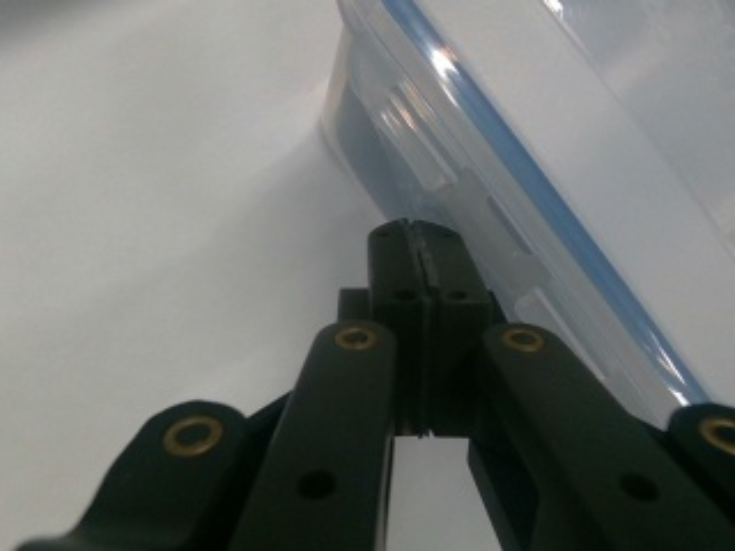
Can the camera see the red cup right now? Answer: no
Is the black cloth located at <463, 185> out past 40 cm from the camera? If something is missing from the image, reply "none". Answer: none
